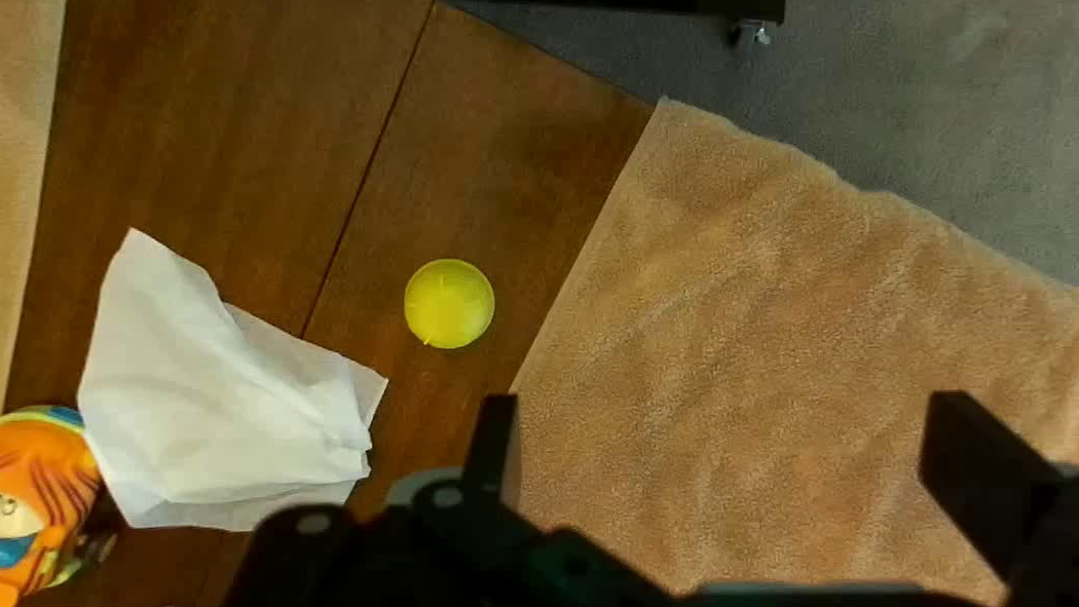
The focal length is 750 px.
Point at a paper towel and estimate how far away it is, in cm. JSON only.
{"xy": [229, 409], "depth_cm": 49.9}
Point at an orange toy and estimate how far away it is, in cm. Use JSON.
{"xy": [19, 501], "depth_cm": 45.4}
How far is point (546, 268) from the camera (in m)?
0.506
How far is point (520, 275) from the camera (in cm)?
50.6
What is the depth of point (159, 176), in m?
0.476
